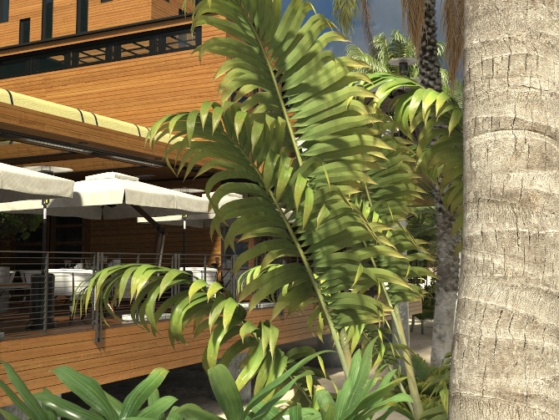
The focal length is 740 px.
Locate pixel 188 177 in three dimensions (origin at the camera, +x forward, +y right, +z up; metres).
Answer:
(18.08, -2.22, 0.80)

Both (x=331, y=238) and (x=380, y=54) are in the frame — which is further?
(x=380, y=54)

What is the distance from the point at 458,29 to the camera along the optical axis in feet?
38.8

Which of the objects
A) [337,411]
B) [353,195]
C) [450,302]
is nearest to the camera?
[337,411]

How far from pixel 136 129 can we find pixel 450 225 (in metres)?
7.15

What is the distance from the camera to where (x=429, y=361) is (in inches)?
769

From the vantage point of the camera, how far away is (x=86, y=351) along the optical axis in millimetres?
9567

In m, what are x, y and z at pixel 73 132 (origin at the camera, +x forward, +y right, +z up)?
(12.59, -3.48, 1.31)

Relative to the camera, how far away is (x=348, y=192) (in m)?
3.95

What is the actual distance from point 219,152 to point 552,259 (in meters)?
1.86

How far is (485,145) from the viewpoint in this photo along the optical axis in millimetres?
2396

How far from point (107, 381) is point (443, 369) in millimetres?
4359

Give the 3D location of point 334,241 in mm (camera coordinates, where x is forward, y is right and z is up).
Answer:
(3726, 276, -159)

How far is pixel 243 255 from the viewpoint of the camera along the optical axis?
3.92 metres

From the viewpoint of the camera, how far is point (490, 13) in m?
2.43

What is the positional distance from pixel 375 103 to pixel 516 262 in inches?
62.8

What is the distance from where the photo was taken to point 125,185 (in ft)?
35.0

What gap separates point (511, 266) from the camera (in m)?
2.30

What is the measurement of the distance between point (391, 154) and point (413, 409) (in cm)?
211

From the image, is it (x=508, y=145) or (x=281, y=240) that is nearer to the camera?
(x=508, y=145)

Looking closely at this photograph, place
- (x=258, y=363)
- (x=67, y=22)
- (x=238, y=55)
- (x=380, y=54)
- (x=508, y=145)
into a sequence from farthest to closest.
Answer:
(x=380, y=54), (x=67, y=22), (x=238, y=55), (x=258, y=363), (x=508, y=145)

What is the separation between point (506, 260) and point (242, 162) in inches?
65.7
